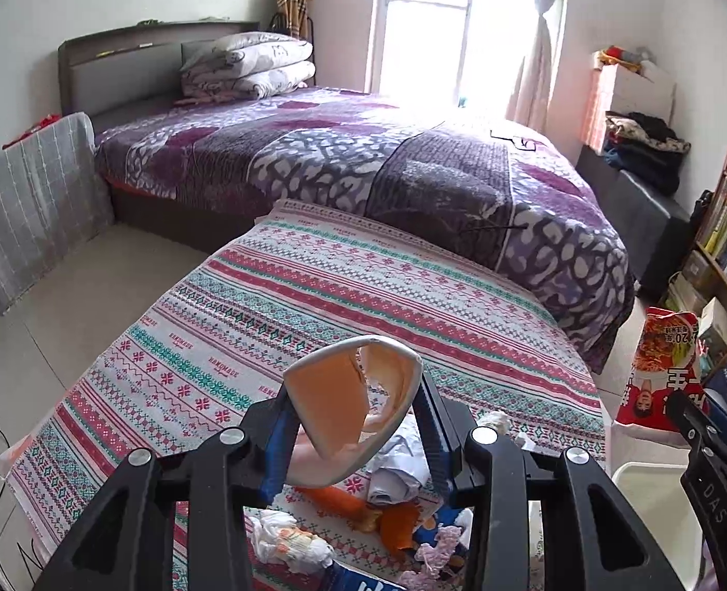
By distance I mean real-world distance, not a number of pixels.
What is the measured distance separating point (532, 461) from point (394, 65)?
2.83 m

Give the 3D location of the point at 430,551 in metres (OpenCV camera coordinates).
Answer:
(0.052, 0.194, 0.181)

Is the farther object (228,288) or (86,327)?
(86,327)

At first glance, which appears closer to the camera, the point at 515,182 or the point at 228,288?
the point at 228,288

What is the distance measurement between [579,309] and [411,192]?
1.237 feet

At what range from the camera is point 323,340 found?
0.37m

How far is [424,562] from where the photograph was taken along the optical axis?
179mm

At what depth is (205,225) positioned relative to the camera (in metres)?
0.79

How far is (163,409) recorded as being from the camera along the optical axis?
0.27 meters

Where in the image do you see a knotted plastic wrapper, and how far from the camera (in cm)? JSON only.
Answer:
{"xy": [287, 545], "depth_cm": 17.2}

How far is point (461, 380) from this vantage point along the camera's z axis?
1.113 ft

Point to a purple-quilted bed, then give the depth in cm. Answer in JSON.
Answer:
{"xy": [416, 172], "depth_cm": 57.3}

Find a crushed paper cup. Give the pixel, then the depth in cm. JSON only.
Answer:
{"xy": [349, 395], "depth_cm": 10.1}

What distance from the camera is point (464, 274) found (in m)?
0.48

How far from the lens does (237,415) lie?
27.9 centimetres

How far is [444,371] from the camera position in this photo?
0.35 meters

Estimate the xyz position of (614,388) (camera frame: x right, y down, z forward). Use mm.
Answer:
(684, 252, 643)

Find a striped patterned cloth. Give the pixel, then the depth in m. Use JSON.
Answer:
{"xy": [312, 306], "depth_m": 0.402}

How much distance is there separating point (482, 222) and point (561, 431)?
1.213ft

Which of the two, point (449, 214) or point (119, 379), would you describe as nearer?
point (119, 379)

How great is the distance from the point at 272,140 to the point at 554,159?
2.997ft
